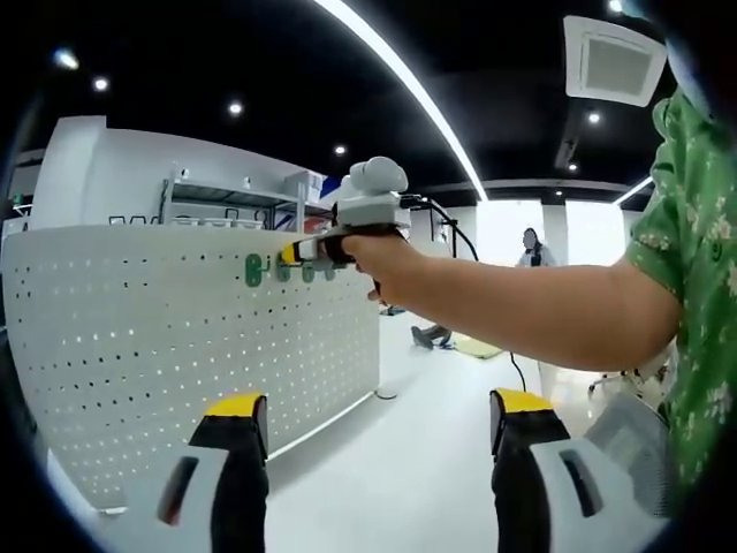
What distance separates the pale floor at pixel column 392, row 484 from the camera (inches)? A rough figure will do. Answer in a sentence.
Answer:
The pale floor at pixel column 392, row 484 appears at a camera distance of 11 inches.
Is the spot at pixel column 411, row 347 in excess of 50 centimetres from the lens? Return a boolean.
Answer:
true
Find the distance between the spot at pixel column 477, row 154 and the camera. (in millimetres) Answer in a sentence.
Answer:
Seen from the camera, the spot at pixel column 477, row 154 lies at a depth of 3464 millimetres.
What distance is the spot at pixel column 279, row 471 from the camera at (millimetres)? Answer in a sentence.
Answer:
Looking through the camera, the spot at pixel column 279, row 471 is about 279 millimetres away.
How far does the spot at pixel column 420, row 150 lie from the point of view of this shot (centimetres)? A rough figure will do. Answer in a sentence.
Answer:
The spot at pixel column 420, row 150 lies at roughly 352 centimetres from the camera.
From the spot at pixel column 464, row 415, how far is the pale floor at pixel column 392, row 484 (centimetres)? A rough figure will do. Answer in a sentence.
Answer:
The direct distance between the spot at pixel column 464, row 415 and the pale floor at pixel column 392, row 484 works out to 25 centimetres.
